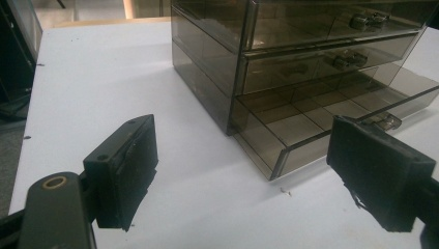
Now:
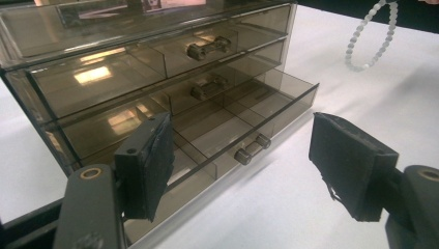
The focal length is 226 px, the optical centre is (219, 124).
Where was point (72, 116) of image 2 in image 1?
[259, 52]
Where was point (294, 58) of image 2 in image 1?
hidden
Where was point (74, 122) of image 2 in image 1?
[257, 58]
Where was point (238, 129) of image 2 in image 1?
[353, 110]
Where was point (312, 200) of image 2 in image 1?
out of view
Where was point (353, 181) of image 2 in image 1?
on the gripper
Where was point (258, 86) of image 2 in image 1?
[365, 79]
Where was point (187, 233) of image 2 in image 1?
[322, 182]
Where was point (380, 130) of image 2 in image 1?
out of view
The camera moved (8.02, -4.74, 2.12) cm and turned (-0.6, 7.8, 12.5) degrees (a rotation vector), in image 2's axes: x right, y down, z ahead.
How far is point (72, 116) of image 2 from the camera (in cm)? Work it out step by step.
Match in image 1: (259, 52)
Lens distortion: small
With the camera's turn undone = (259, 52) rotated by (0.6, -7.8, -12.5) degrees = (212, 47)
Parallax in x = 212 − 72 = 140 px
Pixels from centre = 212 − 219 = -7 px
Depth = (focal length × move right − pixels from centre × move ahead) ÷ parallax = (226 × 8.02 − (-7) × 2.12) ÷ 140 = (1812.52 − (-14.84)) ÷ 140 = 1827.36 ÷ 140 = 13.1 cm
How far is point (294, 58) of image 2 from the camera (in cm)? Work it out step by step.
Match in image 1: hidden, so can't triangulate
Depth by eye ≈ 36.6 cm
